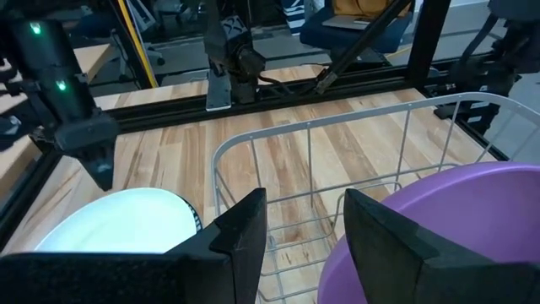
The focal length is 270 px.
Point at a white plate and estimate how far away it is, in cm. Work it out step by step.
Position in the image: (139, 219)
Opposite edges: (63, 220), (194, 220)
Size in pixels = 194 - 63 = 131 px
True size ≈ 17.2 cm
Distance = focal length · true size / size in pixels = 270 · 17.2 / 131 = 35.5 cm
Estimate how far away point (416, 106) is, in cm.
30.5
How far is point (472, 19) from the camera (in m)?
2.456
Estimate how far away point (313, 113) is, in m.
0.564
